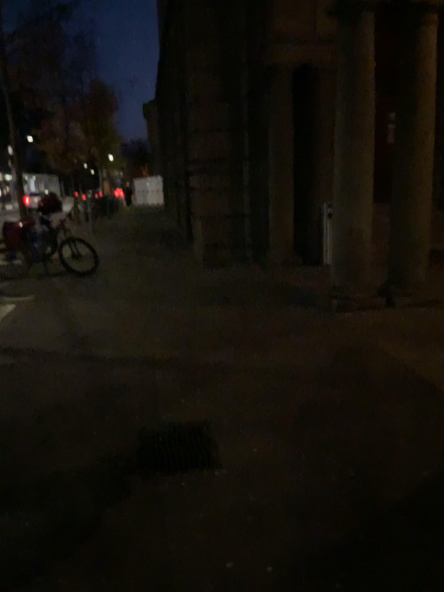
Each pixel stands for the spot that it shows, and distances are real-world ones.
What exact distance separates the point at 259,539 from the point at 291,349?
7.76 feet

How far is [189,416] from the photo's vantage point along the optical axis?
3318 mm

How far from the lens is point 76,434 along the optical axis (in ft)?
10.0

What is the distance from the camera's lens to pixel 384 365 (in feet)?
12.7

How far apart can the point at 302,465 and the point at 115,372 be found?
1.89 metres

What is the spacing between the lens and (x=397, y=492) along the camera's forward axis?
92.9 inches

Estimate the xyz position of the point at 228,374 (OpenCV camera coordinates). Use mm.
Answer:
(62, 672, 3914)

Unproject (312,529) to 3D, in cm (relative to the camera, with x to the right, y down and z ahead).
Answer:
(40, 104, 215)

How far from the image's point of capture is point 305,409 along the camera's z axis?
3277 millimetres

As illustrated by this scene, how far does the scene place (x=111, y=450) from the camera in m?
2.89

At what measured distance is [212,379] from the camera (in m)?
3.85

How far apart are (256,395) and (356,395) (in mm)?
687

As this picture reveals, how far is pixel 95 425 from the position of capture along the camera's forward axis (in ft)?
10.4

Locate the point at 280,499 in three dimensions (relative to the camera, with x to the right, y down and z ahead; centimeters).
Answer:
(28, 101, 237)

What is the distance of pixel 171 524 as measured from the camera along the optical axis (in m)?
2.23
